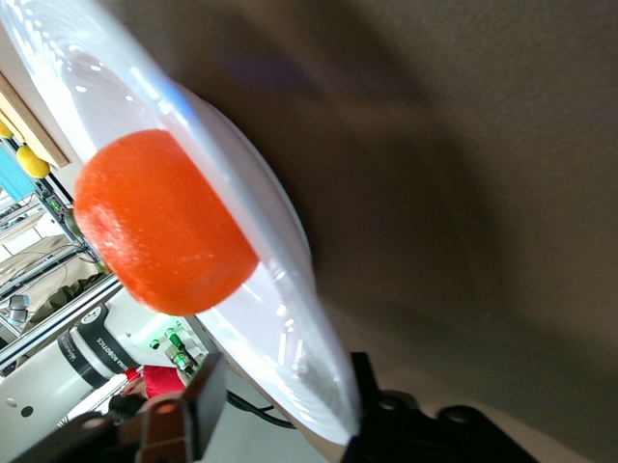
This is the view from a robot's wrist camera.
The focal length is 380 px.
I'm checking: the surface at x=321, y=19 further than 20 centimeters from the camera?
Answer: No.
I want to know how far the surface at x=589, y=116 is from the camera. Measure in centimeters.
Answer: Approx. 6.1 centimeters.
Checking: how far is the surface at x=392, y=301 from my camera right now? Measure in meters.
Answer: Approx. 0.139 meters.
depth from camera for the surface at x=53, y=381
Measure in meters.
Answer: Approx. 0.575 meters.
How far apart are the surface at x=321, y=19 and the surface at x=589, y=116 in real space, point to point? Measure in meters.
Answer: Approx. 0.060 meters.
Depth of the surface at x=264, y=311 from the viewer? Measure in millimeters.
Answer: Approx. 219 millimeters.
